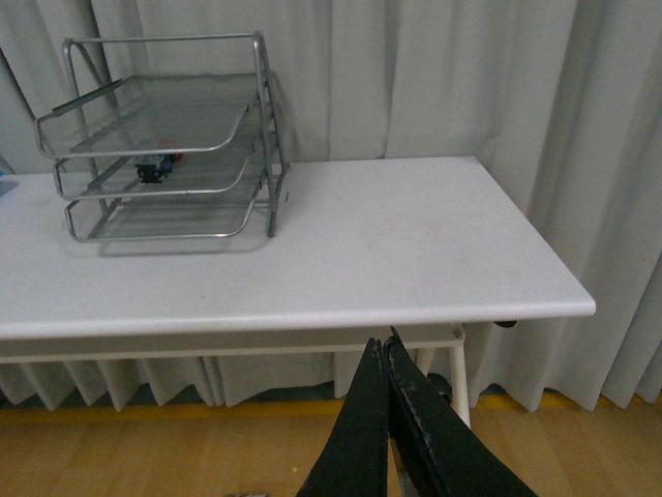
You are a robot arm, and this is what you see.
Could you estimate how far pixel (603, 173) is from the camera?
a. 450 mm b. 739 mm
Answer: b
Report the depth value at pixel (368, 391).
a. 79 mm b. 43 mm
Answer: a
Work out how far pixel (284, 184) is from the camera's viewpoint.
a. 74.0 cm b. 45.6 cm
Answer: a
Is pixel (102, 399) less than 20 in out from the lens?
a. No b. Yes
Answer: a
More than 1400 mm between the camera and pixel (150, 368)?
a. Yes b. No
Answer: b
